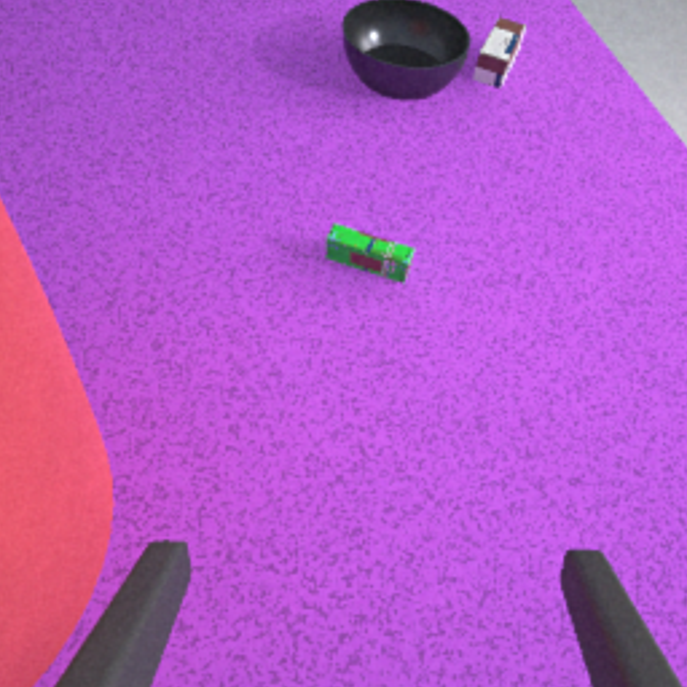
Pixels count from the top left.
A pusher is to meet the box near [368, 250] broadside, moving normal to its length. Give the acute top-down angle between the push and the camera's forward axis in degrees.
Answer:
20 deg
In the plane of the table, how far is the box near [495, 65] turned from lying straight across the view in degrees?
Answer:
67 deg
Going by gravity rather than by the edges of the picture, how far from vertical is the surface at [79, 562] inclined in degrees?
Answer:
6 deg
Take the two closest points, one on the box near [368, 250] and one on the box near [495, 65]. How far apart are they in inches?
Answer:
9.1 inches
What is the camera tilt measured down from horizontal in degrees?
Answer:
54 deg
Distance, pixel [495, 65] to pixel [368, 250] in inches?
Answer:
9.8 inches
